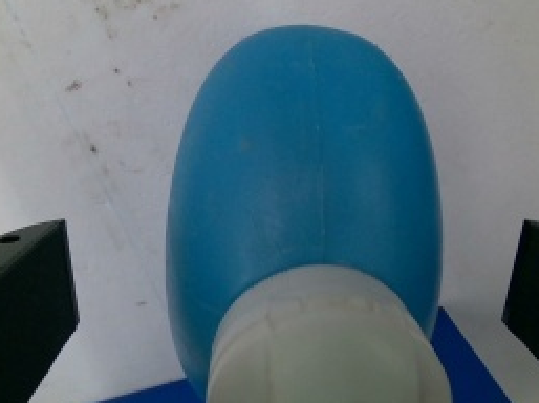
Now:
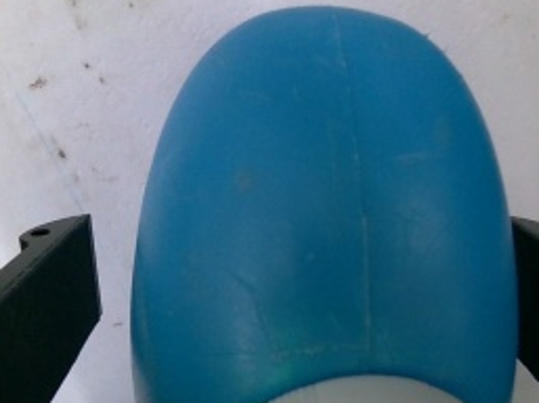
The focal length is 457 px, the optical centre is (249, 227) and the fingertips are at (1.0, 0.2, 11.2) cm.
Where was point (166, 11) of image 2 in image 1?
[186, 22]
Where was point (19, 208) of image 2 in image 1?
[55, 198]
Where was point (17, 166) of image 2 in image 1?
[54, 161]
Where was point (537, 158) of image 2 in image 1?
[524, 152]
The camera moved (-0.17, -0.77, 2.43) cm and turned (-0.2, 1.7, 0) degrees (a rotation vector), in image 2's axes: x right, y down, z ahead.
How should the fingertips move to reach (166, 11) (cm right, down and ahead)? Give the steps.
Match in image 1: (186, 22)
Lens distortion: small
Without the rotation = (186, 22) rotated by (0.2, -1.7, 0) degrees = (172, 19)
Parallax in y = 19 - 11 = 8 px, too small to triangulate
Depth by eye ~ 18.6 cm
Right of the camera = (x - centre x) * depth / focal length = (166 - 249) * 18.6 / 457 = -3.4 cm
Down from the camera = (y - centre y) * depth / focal length = (11 - 227) * 18.6 / 457 = -8.8 cm
Offset = (right, down, depth) - fingertips = (-3.4, -8.8, 18.6) - (1.0, 0.2, 11.2) = (-4.4, -9.0, 7.4) cm
Would the fingertips close on that exact spot? no
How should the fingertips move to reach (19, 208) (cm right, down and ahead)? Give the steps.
Match in image 1: (55, 198)
Lens distortion: small
Without the rotation = (55, 198) rotated by (0.2, -1.7, 0) degrees = (39, 196)
Parallax in x = 39 - 19 = 20 px
Pixels from centre = 39 - 249 = -210 px
Depth = (focal length * move right - pixels from centre * move ahead) / parallax = (457 * (-0.17) - (-210) * 2.43) / 20 = (-77.69 - (-510.3)) / 20 = 432.61 / 20 = 21.6 cm
Right of the camera = (x - centre x) * depth / focal length = (19 - 249) * 21.6 / 457 = -10.9 cm
Down from the camera = (y - centre y) * depth / focal length = (208 - 227) * 21.6 / 457 = -0.9 cm
Offset = (right, down, depth) - fingertips = (-10.9, -0.9, 21.6) - (1.0, 0.2, 11.2) = (-11.9, -1.1, 10.4) cm
Would the fingertips close on that exact spot? no
